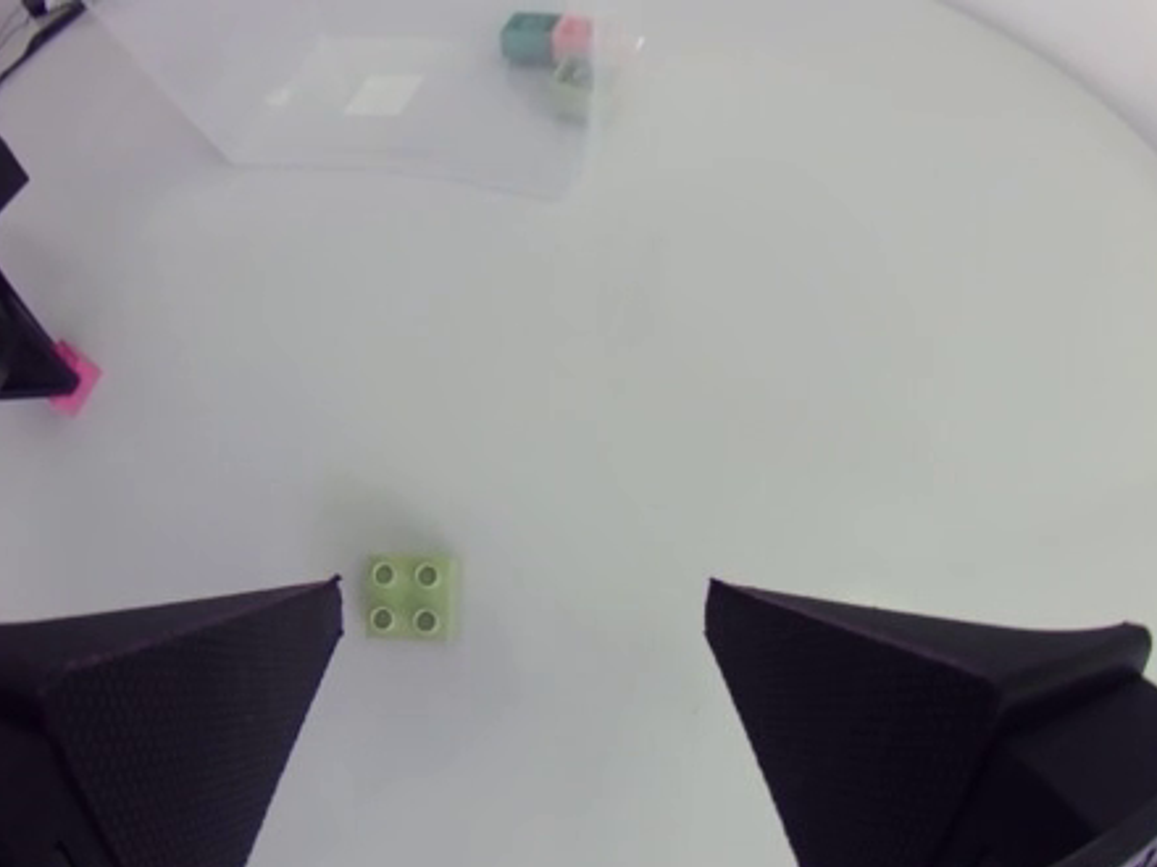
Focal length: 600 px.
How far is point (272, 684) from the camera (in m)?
0.078
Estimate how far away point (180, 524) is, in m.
0.240
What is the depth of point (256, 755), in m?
0.071
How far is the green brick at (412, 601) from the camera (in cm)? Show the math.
Real size ≈ 3.0 cm
Edge pixels: (412, 555), (412, 639)
Apparent size = 639 - 555 = 84 px
Distance from the camera = focal length · real size / apparent size = 600 · 3.0 / 84 = 21.4 cm
